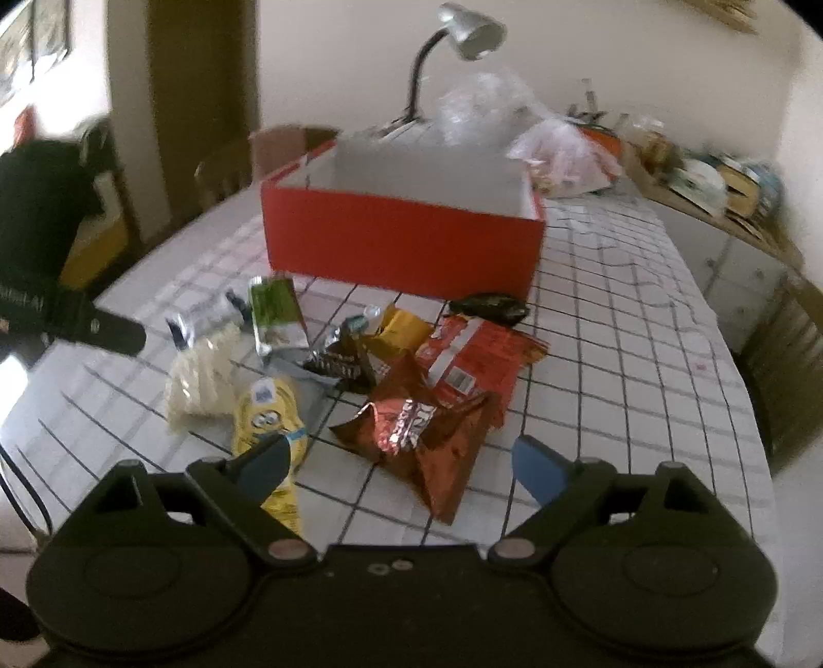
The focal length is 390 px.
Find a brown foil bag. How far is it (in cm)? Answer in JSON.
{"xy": [430, 448], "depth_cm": 21.6}
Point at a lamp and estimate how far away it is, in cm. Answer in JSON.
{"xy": [472, 33], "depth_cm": 63.3}
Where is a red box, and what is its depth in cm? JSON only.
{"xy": [358, 212], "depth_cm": 33.3}
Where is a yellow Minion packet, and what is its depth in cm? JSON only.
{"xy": [267, 409], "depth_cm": 24.6}
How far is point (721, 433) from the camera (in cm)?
27.2
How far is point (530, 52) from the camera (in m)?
0.831
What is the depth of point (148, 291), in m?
0.379
